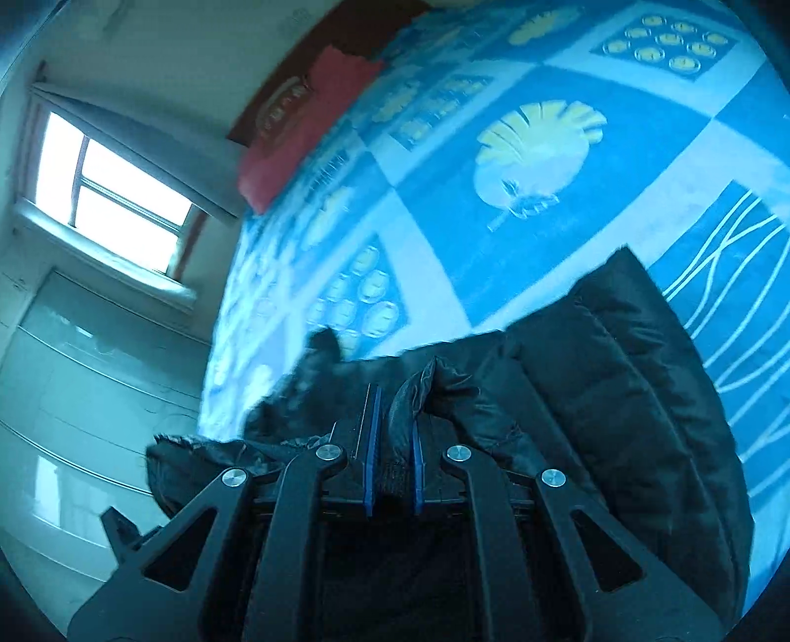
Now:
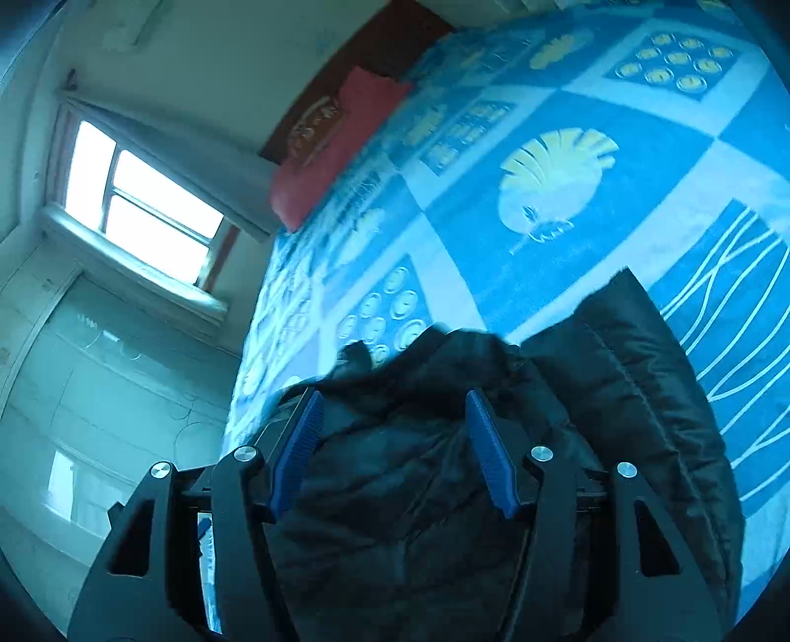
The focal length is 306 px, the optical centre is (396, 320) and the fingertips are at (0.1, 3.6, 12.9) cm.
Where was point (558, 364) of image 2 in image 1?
[552, 350]
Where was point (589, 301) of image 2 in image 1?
[585, 281]
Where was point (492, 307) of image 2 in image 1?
[469, 289]
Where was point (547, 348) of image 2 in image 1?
[538, 333]
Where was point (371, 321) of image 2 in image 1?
[339, 305]
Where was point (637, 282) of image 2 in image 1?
[638, 262]
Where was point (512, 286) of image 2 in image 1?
[491, 265]
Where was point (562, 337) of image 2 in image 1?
[555, 321]
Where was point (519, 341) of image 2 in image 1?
[502, 325]
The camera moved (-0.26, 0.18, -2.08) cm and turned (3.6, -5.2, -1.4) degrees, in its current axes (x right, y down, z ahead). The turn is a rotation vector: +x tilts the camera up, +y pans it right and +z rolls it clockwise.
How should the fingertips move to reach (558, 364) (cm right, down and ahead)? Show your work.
In image 1: (552, 350)
Lens distortion: too large to triangulate
Depth ≈ 13.2 cm
Right of the camera ≈ 7.8 cm
Down from the camera ≈ 2.1 cm
From the fingertips = (right, down, depth) - fingertips = (7.8, 2.1, 13.2) - (0.1, 3.6, 12.9) = (7.7, -1.5, 0.3) cm
Between the fingers? no
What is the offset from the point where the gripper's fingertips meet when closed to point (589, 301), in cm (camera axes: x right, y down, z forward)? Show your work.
In image 1: (585, 281)
Lens distortion: too large to triangulate
Depth ≈ 12.6 cm
Right of the camera ≈ 9.3 cm
Down from the camera ≈ -0.9 cm
From the fingertips = (right, down, depth) - fingertips = (9.3, -0.9, 12.6) - (0.1, 3.6, 12.9) = (9.2, -4.5, -0.3) cm
Between the fingers? no
